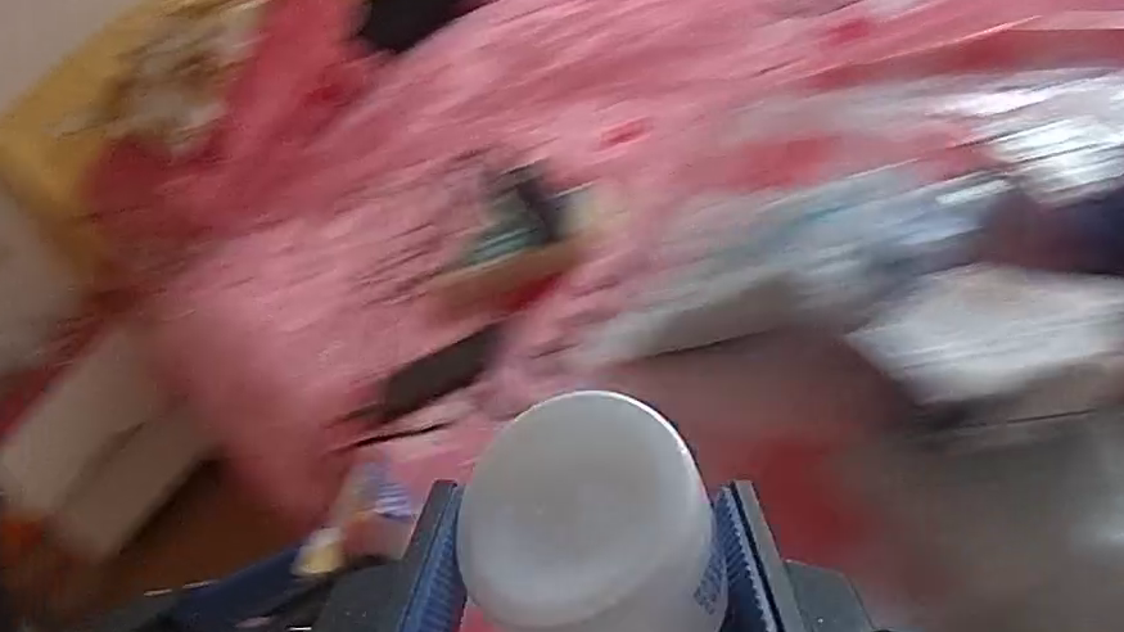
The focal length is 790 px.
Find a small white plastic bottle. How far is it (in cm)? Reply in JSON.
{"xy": [585, 508], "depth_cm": 10.2}
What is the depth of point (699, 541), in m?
0.101
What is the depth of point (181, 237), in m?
1.510
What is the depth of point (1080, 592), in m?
0.154
